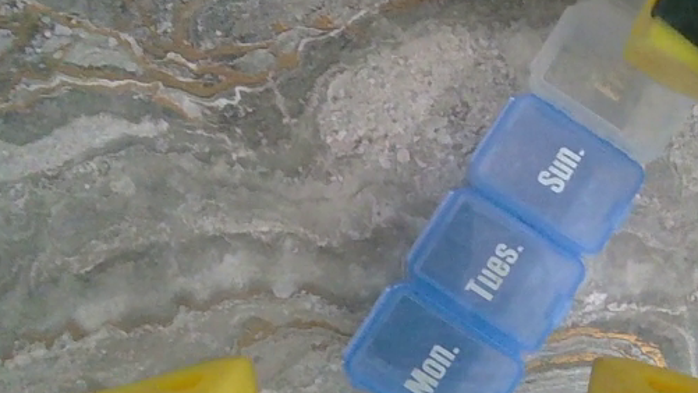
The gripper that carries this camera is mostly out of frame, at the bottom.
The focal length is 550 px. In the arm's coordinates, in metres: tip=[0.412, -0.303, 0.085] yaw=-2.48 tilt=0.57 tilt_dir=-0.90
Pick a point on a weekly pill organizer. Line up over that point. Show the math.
Weekly pill organizer: at (440, 349)
Where the gripper would land: (424, 347)
Gap right in the image: about 0.004 m
Gap up in the image: about -0.001 m
Image right, in the arm's axes = (cos(yaw), sin(yaw)) = (cos(-2.48), sin(-2.48)) = (-0.789, -0.614)
Image up, in the arm's axes = (-sin(yaw), cos(yaw)) = (0.614, -0.789)
Move = gap right * image right + gap up * image up = 0.004 * (-0.789, -0.614) + (-0.001) * (0.614, -0.789) = (-0.004, -0.002) m
Goal = tip + move = (0.412, -0.303) + (-0.004, -0.002) = (0.408, -0.305) m
Distance to move = sqrt((-0.004)^2 + (-0.002)^2) = 0.004 m
Lined up to begin with (within 0.02 m)? 0.004 < 0.02, so yes
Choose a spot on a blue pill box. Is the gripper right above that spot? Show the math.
Blue pill box: at (539, 165)
Where the gripper would land: (424, 347)
Gap right in the image: about 0.029 m
Gap up in the image: about 0.044 m
Image right, in the arm's axes = (cos(yaw), sin(yaw)) = (cos(-2.48), sin(-2.48)) = (-0.789, -0.614)
Image up, in the arm's axes = (-sin(yaw), cos(yaw)) = (0.614, -0.789)
Move = gap right * image right + gap up * image up = 0.029 * (-0.789, -0.614) + 0.044 * (0.614, -0.789) = (0.004, -0.053) m
Goal = tip + move = (0.412, -0.303) + (0.004, -0.053) = (0.416, -0.356) m
Distance to move = sqrt(0.004^2 + (-0.053)^2) = 0.053 m
Lined up (within 0.02 m)? 0.053 >= 0.02, so no
